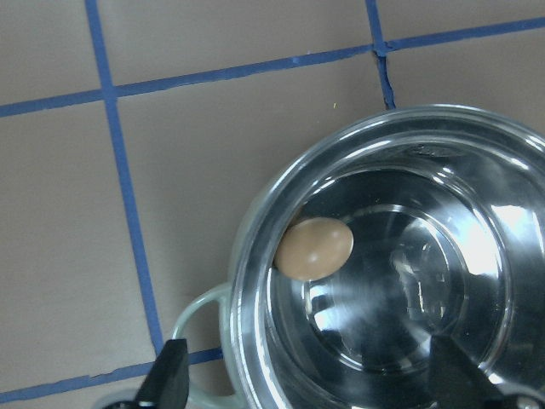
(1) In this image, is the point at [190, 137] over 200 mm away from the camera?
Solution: Yes.
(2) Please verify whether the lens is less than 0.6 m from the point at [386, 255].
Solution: Yes.
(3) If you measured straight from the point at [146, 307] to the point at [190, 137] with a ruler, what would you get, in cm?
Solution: 15.1 cm.
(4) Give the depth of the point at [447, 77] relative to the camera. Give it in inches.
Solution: 14.3 in.
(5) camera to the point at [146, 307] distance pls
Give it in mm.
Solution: 338 mm.
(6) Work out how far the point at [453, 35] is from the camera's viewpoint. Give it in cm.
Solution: 36.4 cm.
